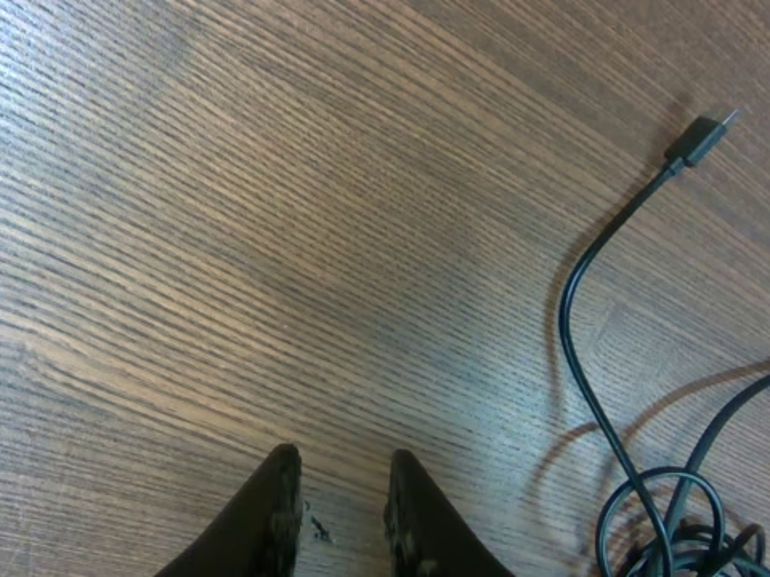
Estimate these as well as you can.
Prompt: Compute the lateral displacement of the small plug at column 705, row 133 from the center of the fingertips. Use mm.
Response: Right: 123 mm

Prompt: Report the small plug at column 705, row 133's offset above or below the gripper's aim line in the gripper frame. Use mm.
Response: Up: 42 mm

Prompt: how far away is the small plug at column 705, row 133 from the camera in this shot
Use mm.
Response: 178 mm

